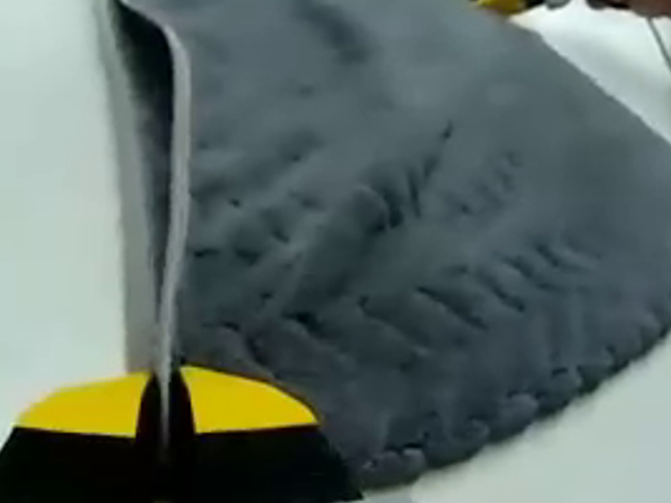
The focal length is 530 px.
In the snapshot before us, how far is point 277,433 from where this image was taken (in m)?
0.09

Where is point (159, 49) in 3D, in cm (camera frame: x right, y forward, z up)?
(-8.2, 23.1, 9.6)

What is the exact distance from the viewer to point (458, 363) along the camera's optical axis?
0.14 meters

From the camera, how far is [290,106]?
211 mm

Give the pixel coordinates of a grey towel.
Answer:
[403,167]

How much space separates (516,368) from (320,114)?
12.5cm

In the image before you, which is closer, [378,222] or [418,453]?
[418,453]

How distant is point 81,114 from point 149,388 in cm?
14.4

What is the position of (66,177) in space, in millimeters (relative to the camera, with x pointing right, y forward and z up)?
(-95, 171, 25)

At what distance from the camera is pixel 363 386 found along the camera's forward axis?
13.8 cm

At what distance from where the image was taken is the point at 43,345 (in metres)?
0.13

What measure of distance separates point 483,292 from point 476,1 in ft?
1.15

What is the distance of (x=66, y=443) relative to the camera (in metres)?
0.08

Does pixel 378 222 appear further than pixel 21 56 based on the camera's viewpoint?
No

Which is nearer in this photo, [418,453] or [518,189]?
[418,453]

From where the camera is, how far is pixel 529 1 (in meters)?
0.40

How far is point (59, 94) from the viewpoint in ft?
0.67

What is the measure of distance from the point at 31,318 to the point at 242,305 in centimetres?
5.9
